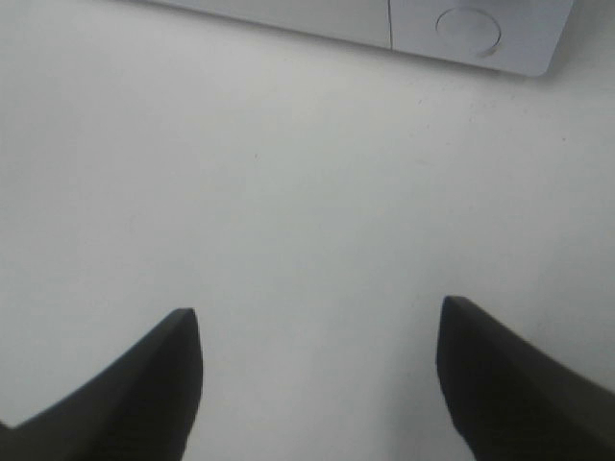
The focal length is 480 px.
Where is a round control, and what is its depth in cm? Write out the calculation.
Position in the image: (468, 29)
Opposite edges: (438, 20), (499, 40)
Apparent size = √((499 − 438)² + (40 − 20)²) = 64 px
Real size ≈ 3.7 cm
Depth = focal length × real size / apparent size = 480 × 3.7 / 64 = 27.8 cm
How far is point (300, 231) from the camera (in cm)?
30.0
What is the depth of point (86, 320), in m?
0.30
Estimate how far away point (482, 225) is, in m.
0.28
